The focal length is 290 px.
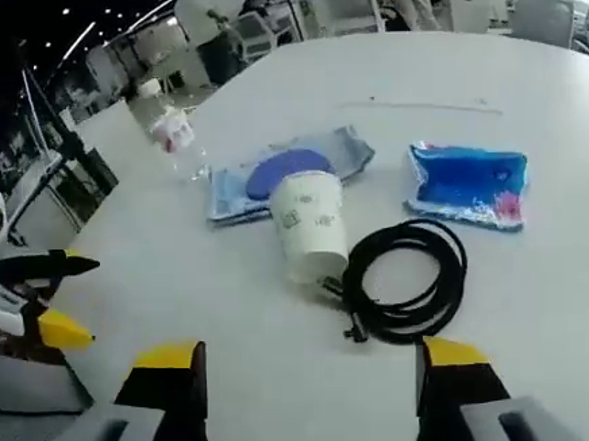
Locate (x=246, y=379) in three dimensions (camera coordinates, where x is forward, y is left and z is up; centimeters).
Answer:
(20.5, 4.1, -13.0)

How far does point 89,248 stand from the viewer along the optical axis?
0.43 m

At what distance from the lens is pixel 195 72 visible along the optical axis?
3841 mm

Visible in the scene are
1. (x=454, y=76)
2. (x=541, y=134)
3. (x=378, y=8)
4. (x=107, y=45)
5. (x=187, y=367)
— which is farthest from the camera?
(x=107, y=45)

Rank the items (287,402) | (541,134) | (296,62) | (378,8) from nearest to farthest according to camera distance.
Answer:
(287,402), (541,134), (296,62), (378,8)

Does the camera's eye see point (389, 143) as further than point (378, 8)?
No

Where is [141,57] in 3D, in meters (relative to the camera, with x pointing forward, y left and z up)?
(4.456, 3.127, 3.280)

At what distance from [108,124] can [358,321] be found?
2.07m

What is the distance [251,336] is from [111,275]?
0.860ft

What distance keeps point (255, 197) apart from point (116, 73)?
248.66 inches

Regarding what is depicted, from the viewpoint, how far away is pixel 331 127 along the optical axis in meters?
0.42

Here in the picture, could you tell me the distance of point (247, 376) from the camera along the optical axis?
0.21 meters

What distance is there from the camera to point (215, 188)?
367mm

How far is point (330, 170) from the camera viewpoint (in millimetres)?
330

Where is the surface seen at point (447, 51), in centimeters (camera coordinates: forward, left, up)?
(55.6, -38.3, 43.3)

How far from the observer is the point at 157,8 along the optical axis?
12.597ft

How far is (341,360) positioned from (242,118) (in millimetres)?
507

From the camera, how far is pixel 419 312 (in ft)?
0.63

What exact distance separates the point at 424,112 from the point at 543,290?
1.036 feet

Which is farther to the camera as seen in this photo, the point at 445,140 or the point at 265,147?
the point at 265,147

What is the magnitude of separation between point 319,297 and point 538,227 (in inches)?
8.92

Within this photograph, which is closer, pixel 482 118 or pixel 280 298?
pixel 280 298

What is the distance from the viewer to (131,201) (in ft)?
1.57
